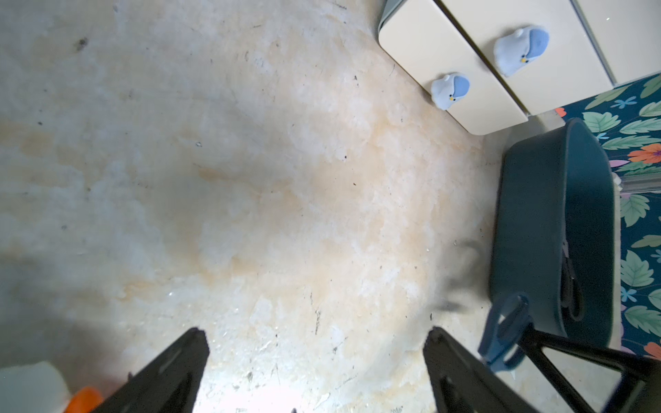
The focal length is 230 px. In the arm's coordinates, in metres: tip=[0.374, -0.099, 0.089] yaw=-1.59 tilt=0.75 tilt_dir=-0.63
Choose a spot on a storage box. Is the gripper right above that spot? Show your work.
Storage box: pixel (536, 214)
Where the gripper would land: (270, 299)
Error right in the image ~ 0.269 m
Error up in the image ~ 0.062 m
Image right, in the arm's axes = (cos(yaw), sin(yaw)) = (cos(-1.59), sin(-1.59)) = (-0.019, -1.000)
Image up, in the arm's axes = (-sin(yaw), cos(yaw)) = (1.000, -0.019)
Move = error right * image right + error up * image up = 0.269 * (-0.019, -1.000) + 0.062 * (1.000, -0.019) = (0.057, -0.270) m
Target = tip + move = (0.374, -0.099) + (0.057, -0.270) = (0.431, -0.369) m
Length of the move = sqrt(0.057**2 + (-0.270)**2) = 0.276 m
Lined up (within 0.02 m)? 0.276 >= 0.02, so no
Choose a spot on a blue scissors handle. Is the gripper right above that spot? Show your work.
Blue scissors handle: pixel (503, 332)
Where the gripper would land: (270, 299)
Error right in the image ~ 0.179 m
Error up in the image ~ -0.034 m
Image right, in the arm's axes = (cos(yaw), sin(yaw)) = (cos(-1.59), sin(-1.59)) = (-0.019, -1.000)
Image up, in the arm's axes = (-sin(yaw), cos(yaw)) = (1.000, -0.019)
Move = error right * image right + error up * image up = 0.179 * (-0.019, -1.000) + (-0.034) * (1.000, -0.019) = (-0.037, -0.178) m
Target = tip + move = (0.374, -0.099) + (-0.037, -0.178) = (0.337, -0.277) m
Length of the move = sqrt((-0.037)**2 + (-0.178)**2) = 0.182 m
Lined up (within 0.02 m)? 0.182 >= 0.02, so no
